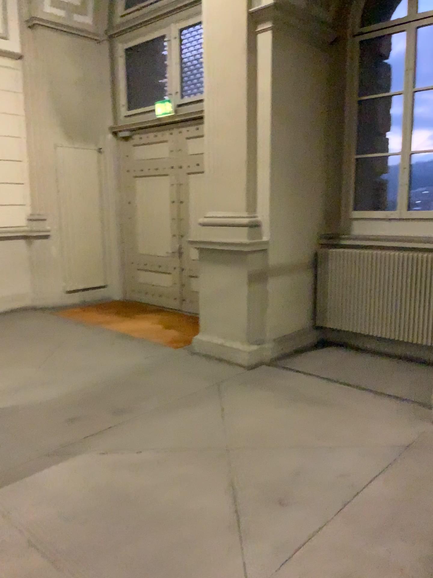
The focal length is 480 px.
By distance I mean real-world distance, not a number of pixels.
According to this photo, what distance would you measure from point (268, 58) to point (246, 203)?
55.3 inches

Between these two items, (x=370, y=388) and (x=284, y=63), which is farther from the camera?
(x=284, y=63)

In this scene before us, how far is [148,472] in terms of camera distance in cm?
303

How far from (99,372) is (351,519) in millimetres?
2906

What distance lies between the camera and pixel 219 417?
3807 mm

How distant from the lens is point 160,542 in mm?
2406

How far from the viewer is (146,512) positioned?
8.63ft

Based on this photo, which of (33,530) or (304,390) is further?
(304,390)

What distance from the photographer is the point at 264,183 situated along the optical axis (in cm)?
485

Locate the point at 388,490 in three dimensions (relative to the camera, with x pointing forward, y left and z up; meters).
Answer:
(2.83, -1.02, -1.22)

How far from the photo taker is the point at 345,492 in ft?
9.22

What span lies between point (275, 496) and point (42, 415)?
203 centimetres

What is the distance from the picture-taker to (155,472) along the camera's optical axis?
9.94 feet

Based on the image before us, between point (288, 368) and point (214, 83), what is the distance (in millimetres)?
3016

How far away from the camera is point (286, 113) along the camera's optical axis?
4.98m

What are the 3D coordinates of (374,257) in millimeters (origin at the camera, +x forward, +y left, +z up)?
(4988, -1650, 262)

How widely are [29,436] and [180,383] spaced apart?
57.2 inches

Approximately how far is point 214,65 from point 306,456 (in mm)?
3810

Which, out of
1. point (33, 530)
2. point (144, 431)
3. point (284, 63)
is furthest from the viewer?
point (284, 63)

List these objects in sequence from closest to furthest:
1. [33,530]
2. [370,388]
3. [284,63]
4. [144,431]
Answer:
1. [33,530]
2. [144,431]
3. [370,388]
4. [284,63]

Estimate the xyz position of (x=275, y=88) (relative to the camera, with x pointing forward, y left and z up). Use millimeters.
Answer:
(4773, -593, 1931)

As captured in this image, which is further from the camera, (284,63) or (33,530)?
(284,63)

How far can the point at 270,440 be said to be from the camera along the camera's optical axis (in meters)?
3.44
